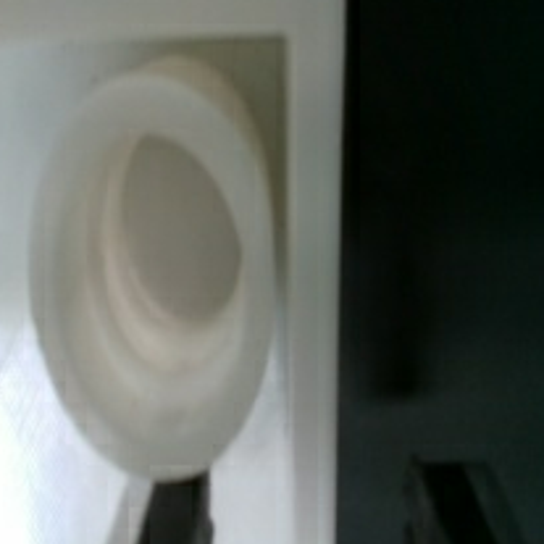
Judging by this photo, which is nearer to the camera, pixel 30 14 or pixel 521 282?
pixel 30 14

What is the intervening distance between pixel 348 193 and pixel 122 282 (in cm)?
4.9

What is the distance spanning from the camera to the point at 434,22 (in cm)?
8.3

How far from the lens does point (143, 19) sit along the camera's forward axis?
0.242 ft

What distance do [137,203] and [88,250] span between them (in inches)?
0.43

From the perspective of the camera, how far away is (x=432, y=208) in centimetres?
9.0

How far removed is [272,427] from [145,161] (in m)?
0.04

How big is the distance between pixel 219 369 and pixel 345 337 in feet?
0.10

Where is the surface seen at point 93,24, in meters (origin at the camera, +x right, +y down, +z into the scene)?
(-0.031, -0.024, 0.074)

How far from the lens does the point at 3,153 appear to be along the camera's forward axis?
0.09 metres

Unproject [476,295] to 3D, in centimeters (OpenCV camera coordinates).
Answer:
(4.7, 0.3, 9.4)

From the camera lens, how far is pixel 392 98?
85 millimetres

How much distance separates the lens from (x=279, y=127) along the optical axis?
0.08 m

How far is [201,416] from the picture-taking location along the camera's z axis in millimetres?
87

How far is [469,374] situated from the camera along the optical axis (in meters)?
0.10

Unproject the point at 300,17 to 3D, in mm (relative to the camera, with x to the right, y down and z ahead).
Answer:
(5, -25, 73)

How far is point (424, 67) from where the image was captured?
8.4cm
